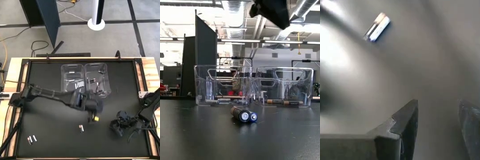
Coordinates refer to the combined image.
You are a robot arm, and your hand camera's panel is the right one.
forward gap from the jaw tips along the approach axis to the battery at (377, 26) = 16.0 cm.
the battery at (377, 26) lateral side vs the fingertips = Left.
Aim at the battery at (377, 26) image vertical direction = Up.
